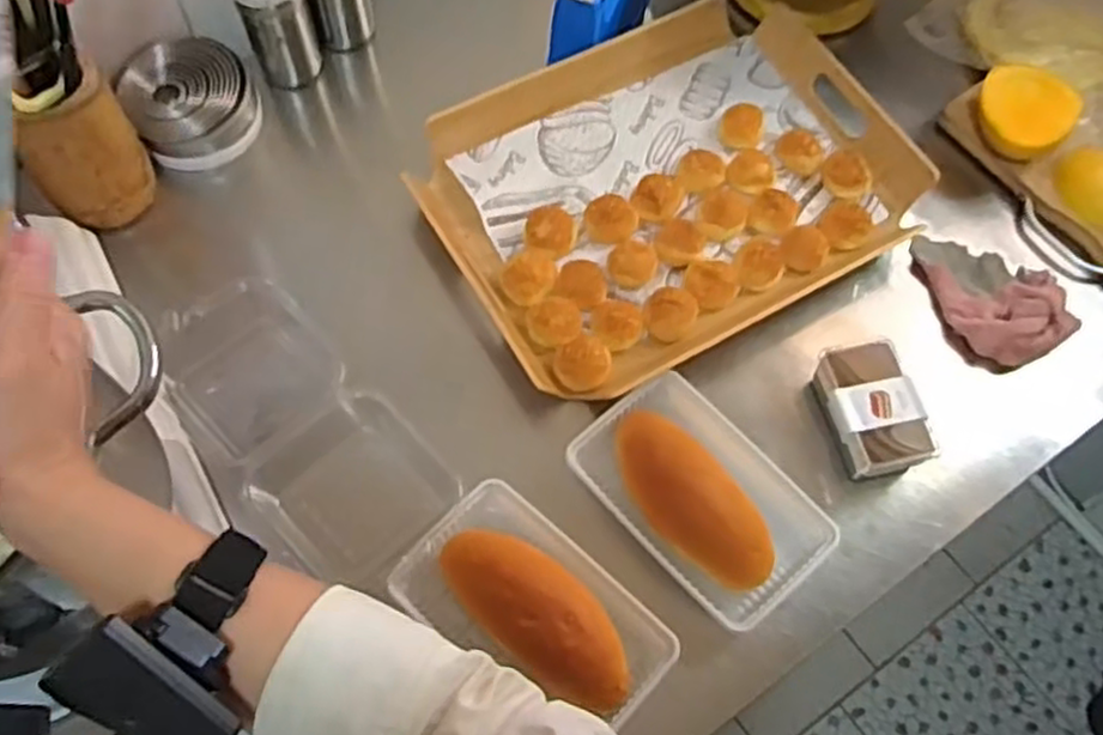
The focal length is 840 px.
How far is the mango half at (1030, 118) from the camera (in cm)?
80.3
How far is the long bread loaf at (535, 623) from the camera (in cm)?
63.5
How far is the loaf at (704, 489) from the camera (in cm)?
67.0
